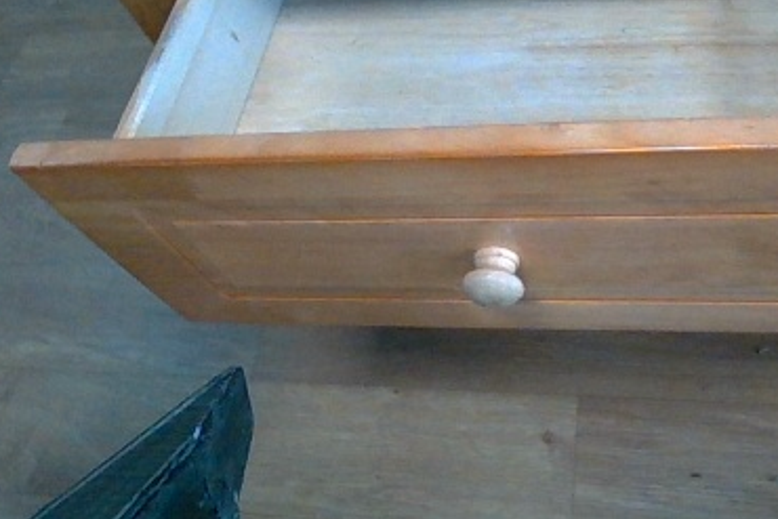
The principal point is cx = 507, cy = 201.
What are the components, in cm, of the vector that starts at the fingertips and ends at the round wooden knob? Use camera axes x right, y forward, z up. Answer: [-1.3, 24.4, -1.1]
